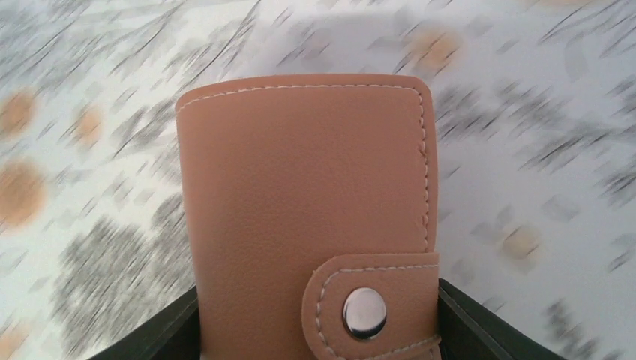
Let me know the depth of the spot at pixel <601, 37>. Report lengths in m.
0.094 m.
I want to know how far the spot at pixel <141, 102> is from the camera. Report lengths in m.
0.134 m.
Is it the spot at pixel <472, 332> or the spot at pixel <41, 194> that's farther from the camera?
The spot at pixel <41, 194>.
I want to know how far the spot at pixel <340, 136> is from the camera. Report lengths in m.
0.071 m.
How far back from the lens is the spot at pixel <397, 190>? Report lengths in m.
0.073 m.
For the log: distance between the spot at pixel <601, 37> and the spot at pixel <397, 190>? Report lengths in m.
0.081 m.
